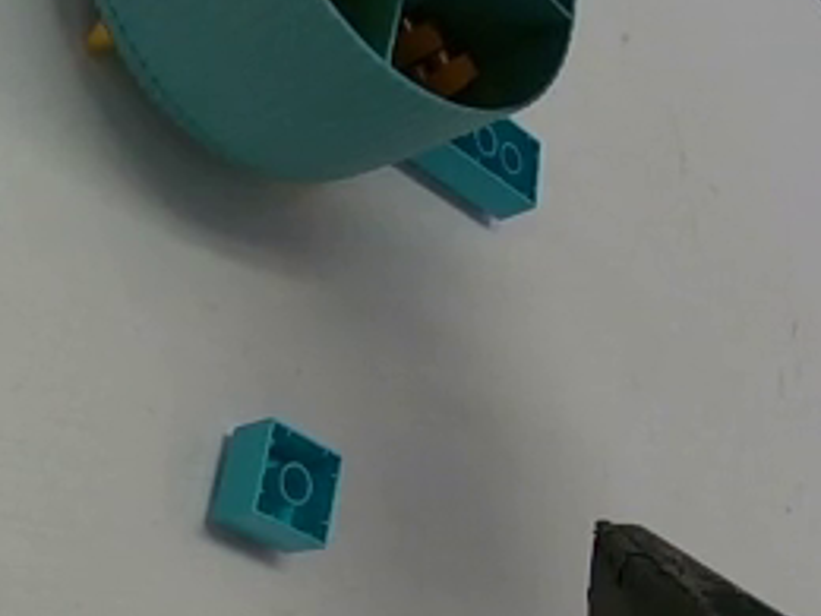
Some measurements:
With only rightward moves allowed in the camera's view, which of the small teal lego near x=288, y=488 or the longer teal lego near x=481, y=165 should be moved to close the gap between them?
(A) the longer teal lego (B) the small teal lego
B
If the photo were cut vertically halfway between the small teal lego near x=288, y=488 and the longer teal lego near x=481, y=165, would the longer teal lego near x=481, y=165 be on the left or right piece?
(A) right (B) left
A
